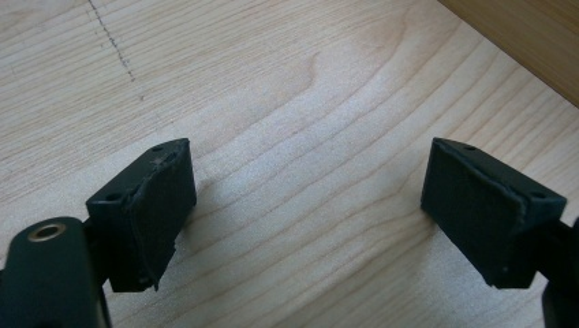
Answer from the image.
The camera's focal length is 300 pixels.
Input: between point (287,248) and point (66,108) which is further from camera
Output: Point (66,108).
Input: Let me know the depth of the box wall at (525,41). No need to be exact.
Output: 12cm.
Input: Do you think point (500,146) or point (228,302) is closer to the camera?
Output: Point (228,302).
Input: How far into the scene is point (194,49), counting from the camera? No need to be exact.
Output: 13cm.
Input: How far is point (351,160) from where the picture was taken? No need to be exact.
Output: 11cm.
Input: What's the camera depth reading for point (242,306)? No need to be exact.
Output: 9cm.
